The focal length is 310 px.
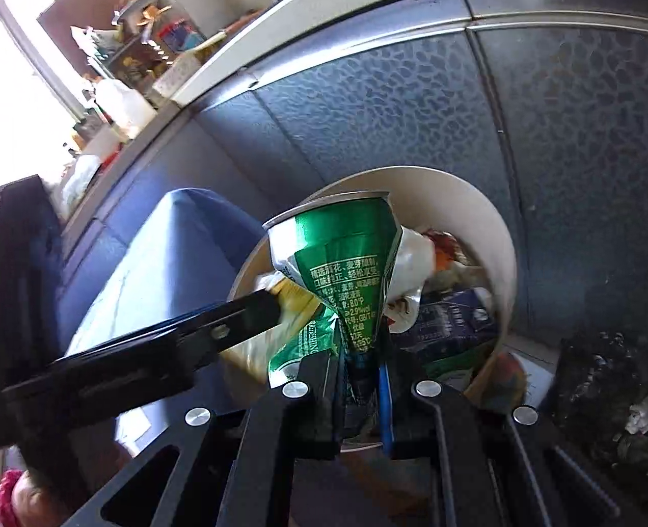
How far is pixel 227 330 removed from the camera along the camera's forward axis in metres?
0.13

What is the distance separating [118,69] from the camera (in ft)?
2.67

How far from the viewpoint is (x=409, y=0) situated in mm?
173

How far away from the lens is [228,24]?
0.85 metres

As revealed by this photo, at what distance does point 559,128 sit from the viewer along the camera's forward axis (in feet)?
0.58

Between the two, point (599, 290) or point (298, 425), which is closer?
point (298, 425)

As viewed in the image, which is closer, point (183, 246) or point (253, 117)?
point (183, 246)

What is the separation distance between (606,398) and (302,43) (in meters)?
0.66

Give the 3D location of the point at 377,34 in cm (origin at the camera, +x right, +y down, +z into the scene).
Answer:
(4.2, -20.4, 22.3)

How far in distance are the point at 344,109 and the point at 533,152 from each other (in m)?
0.23

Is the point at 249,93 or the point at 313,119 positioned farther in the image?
the point at 249,93

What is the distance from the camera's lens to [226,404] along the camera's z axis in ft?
0.61

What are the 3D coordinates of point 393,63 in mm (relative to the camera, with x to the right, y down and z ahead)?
(59, -184, 243)

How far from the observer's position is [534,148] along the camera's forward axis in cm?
21.2

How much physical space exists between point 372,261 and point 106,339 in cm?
36.8

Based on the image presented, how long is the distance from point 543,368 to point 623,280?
0.907 ft

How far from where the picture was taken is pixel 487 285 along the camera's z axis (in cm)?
17.2
